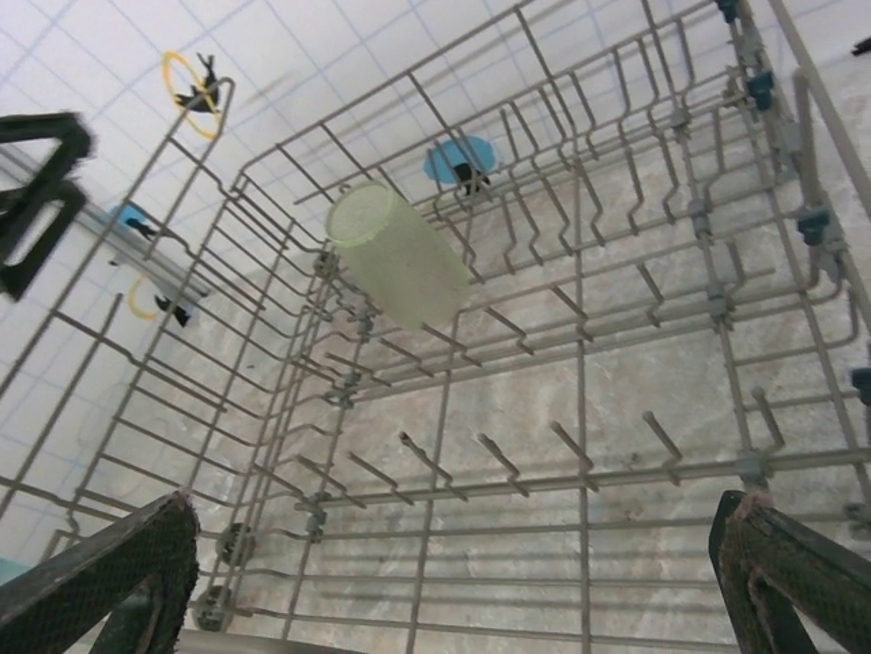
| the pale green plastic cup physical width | 7.2 cm |
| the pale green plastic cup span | 13.0 cm |
